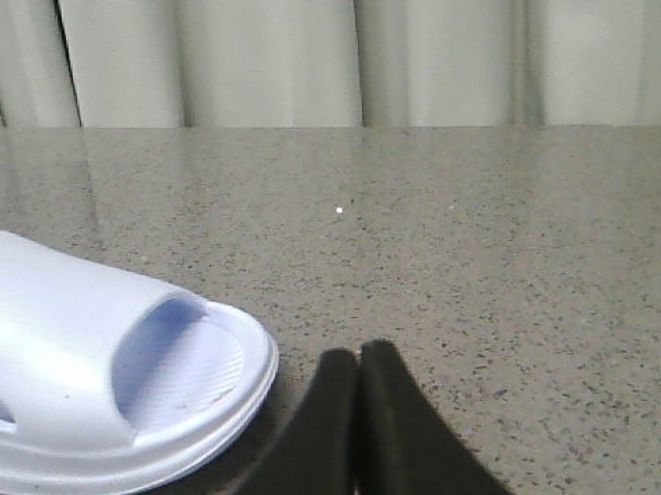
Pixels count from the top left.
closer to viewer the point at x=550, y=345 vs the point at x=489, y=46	The point at x=550, y=345.
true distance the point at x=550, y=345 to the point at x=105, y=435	18 cm.
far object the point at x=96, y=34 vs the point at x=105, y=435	The point at x=96, y=34.
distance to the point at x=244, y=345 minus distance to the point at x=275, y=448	18 cm.
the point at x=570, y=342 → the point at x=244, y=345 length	14 cm.
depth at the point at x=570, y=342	30 cm.
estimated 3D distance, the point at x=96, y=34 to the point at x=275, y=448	61 cm.
